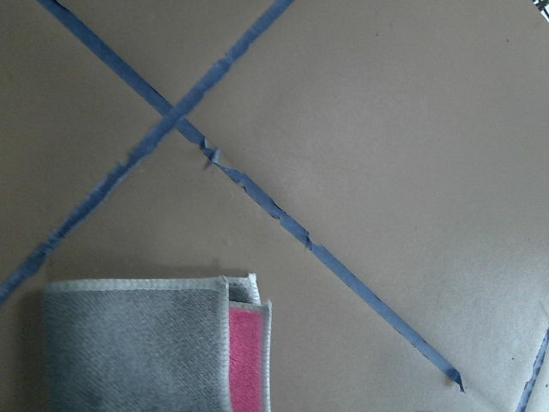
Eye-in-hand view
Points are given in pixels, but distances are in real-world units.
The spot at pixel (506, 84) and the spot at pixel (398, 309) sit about 0.27 meters from each other.
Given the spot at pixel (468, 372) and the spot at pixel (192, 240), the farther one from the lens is the spot at pixel (468, 372).
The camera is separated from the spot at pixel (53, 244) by 0.23 meters.
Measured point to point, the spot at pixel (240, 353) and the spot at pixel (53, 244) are 0.14 meters apart.
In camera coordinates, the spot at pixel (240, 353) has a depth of 0.27 meters.
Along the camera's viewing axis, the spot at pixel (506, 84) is 0.42 meters out.
